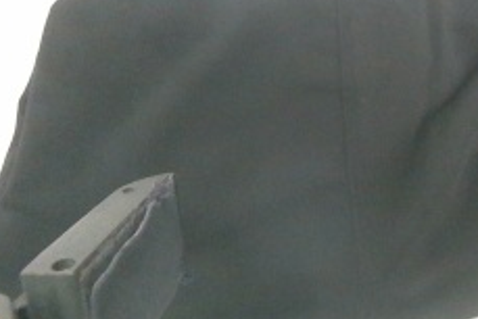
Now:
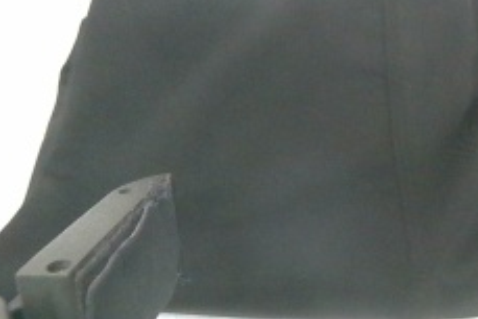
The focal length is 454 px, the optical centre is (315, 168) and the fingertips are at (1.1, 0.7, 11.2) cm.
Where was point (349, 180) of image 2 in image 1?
[306, 193]
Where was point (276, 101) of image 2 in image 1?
[235, 117]
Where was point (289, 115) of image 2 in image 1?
[248, 131]
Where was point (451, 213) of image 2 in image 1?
[406, 225]
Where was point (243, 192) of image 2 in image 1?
[207, 208]
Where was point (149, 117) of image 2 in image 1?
[109, 141]
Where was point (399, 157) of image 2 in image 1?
[352, 170]
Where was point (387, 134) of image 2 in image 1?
[342, 147]
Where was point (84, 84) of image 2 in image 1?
[44, 109]
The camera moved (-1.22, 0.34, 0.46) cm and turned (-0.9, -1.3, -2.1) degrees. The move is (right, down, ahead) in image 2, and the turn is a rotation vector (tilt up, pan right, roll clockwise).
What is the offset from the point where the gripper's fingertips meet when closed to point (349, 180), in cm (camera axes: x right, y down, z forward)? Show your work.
In image 1: (306, 193)
Lens distortion: small
Corrected for the turn = (306, 193) rotated by (0.9, 1.3, 2.1) degrees = (316, 186)
Parallax in x = 316 - 349 = -33 px
Pixels from centre = 316 - 315 = 1 px
Depth = (focal length × move right - pixels from centre × move ahead) / parallax = (454 × (-1.22) - 1 × 0.46) / (-33) = (-553.88 - 0.46) / (-33) = -554.34 / (-33) = 16.8 cm
Right of the camera = (x - centre x) × depth / focal length = (349 - 315) × 16.8 / 454 = 1.3 cm
Down from the camera = (y - centre y) × depth / focal length = (180 - 168) × 16.8 / 454 = 0.4 cm
Offset = (right, down, depth) - fingertips = (1.3, 0.4, 16.8) - (1.1, 0.7, 11.2) = (0.2, -0.3, 5.6) cm
Between the fingers? no
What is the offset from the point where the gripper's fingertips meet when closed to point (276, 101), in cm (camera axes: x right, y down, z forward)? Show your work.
In image 1: (235, 117)
Lens distortion: small
Corrected for the turn = (235, 117) rotated by (0.9, 1.3, 2.1) degrees = (247, 107)
Parallax in x = 247 - 276 = -29 px
Pixels from centre = 247 - 315 = -68 px
Depth = (focal length × move right - pixels from centre × move ahead) / parallax = (454 × (-1.22) - (-68) × 0.46) / (-29) = (-553.88 - (-31.28)) / (-29) = -522.6 / (-29) = 18.0 cm
Right of the camera = (x - centre x) × depth / focal length = (276 - 315) × 18.0 / 454 = -1.5 cm
Down from the camera = (y - centre y) × depth / focal length = (101 - 168) × 18.0 / 454 = -2.7 cm
Offset = (right, down, depth) - fingertips = (-1.5, -2.7, 18.0) - (1.1, 0.7, 11.2) = (-2.6, -3.4, 6.8) cm
Between the fingers? no
